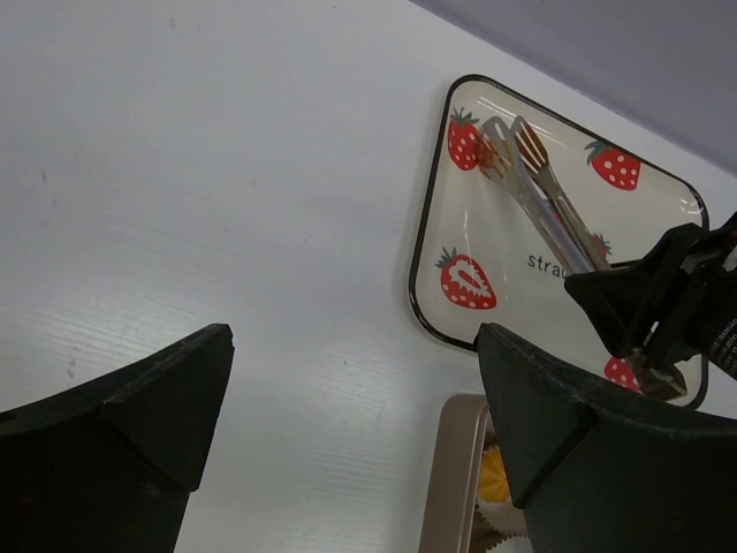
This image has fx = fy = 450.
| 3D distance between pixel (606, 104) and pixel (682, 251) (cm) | 35 |
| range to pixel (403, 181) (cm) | 40 |
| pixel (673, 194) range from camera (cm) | 52 |
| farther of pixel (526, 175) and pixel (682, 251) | pixel (526, 175) |
